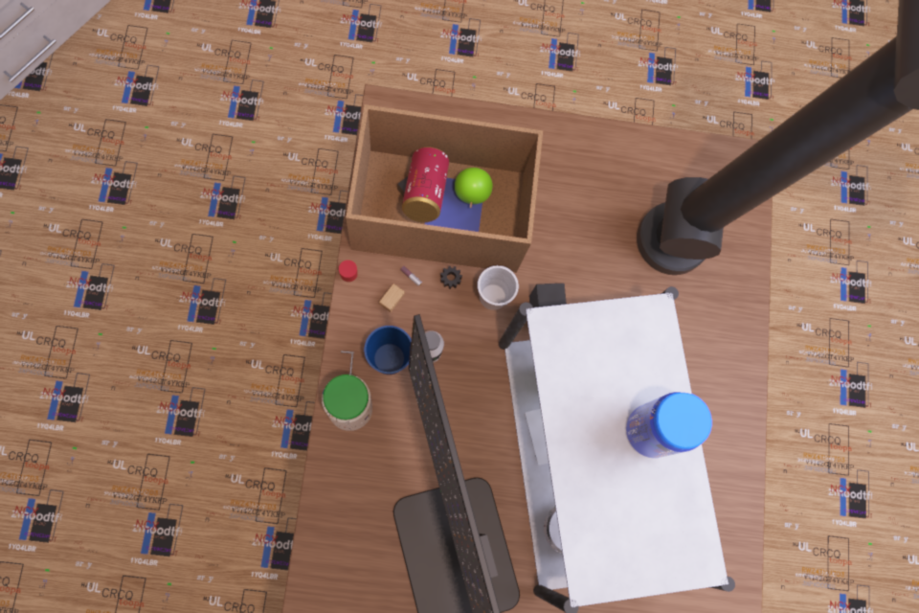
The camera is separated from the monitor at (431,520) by 1.41 m.
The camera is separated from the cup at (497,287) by 1.52 m.
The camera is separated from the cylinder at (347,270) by 1.48 m.
